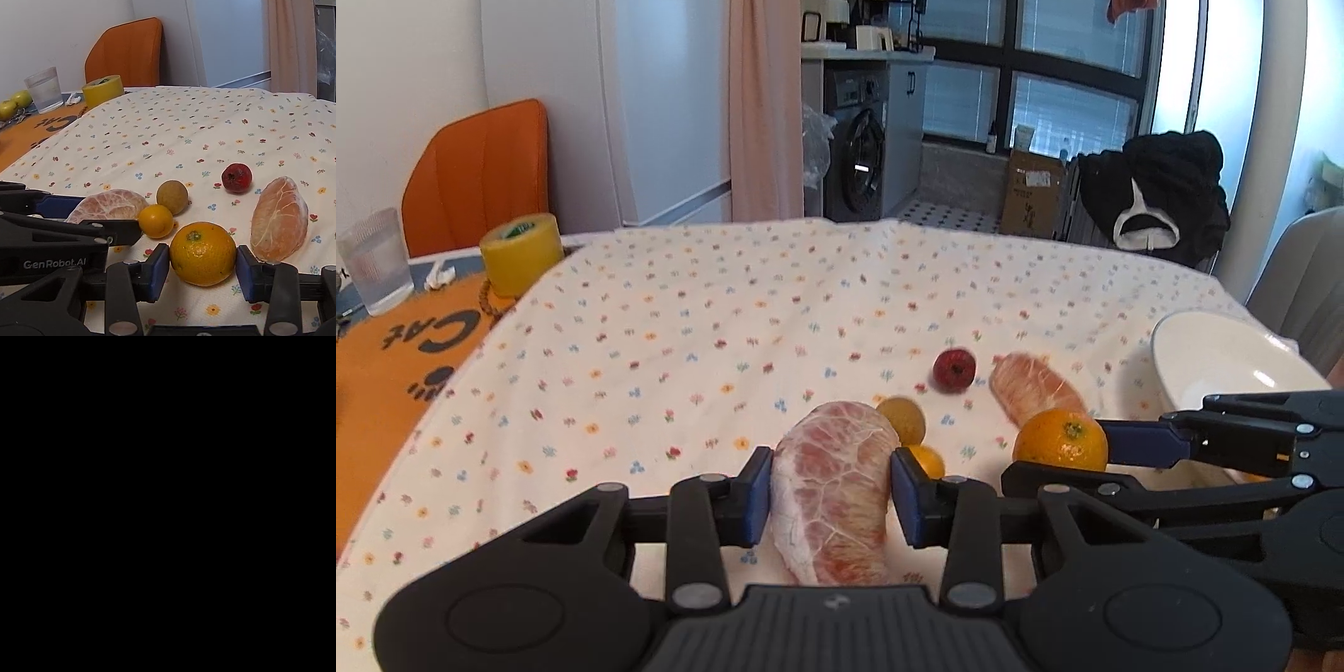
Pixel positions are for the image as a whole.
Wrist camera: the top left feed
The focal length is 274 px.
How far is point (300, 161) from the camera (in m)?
0.245
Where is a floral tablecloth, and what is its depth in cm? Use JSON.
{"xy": [233, 134], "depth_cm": 30.6}
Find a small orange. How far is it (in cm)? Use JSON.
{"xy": [156, 221], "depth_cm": 18.9}
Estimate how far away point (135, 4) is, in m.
1.042
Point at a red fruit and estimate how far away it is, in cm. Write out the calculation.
Location: (237, 178)
Edge pixels: (235, 194), (238, 163)
Size in the image = √((238 - 235)² + (194 - 163)²) = 31 px
Physical size ≈ 2.5 cm
Depth = focal length × physical size / size in the image = 274 × 2.5 / 31 = 22.1 cm
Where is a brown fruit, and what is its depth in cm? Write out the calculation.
Location: (172, 197)
Edge pixels: (159, 186), (187, 206)
Size in the image = √((187 - 159)² + (206 - 186)²) = 34 px
Physical size ≈ 2.7 cm
Depth = focal length × physical size / size in the image = 274 × 2.7 / 34 = 21.8 cm
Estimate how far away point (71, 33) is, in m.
1.015
